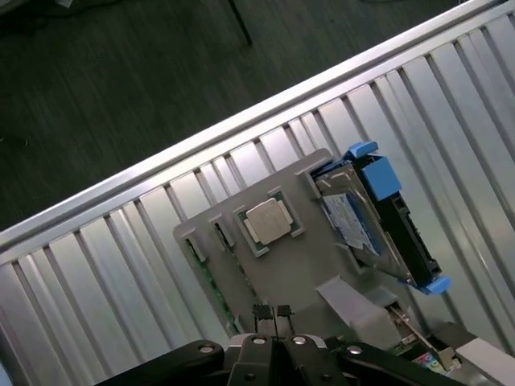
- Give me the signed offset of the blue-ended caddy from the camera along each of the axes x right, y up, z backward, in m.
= (0.101, -0.018, -0.226)
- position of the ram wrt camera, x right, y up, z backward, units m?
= (-0.051, -0.095, -0.347)
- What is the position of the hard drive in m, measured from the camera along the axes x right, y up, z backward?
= (0.088, -0.024, -0.284)
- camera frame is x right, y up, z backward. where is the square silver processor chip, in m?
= (0.012, -0.025, -0.357)
